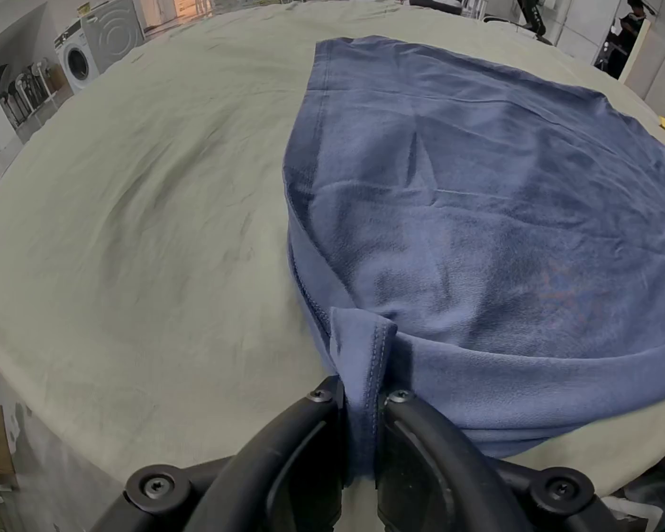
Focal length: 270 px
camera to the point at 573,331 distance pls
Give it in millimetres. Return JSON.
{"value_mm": 100}
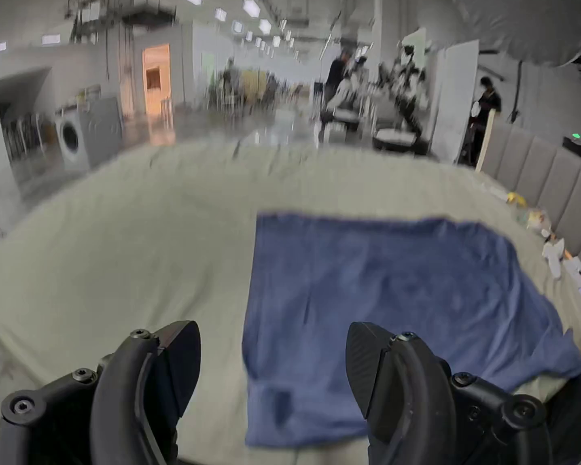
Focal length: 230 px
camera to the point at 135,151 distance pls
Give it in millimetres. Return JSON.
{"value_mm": 897}
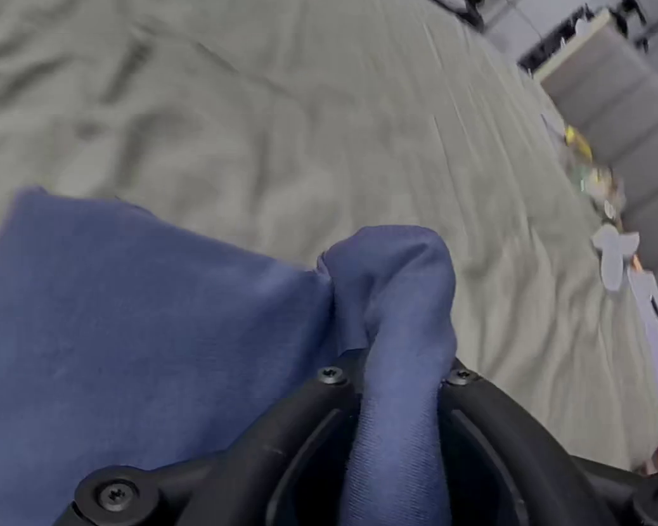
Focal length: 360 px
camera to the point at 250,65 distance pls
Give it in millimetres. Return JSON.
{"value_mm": 269}
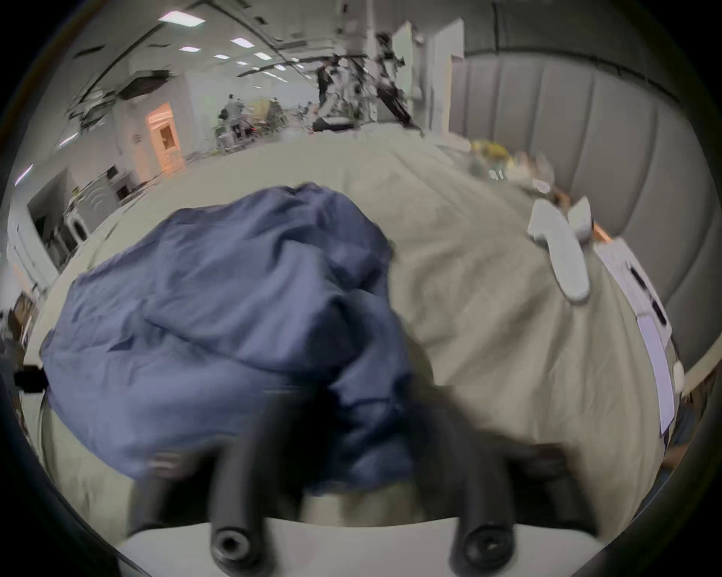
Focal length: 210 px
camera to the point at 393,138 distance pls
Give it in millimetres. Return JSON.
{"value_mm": 524}
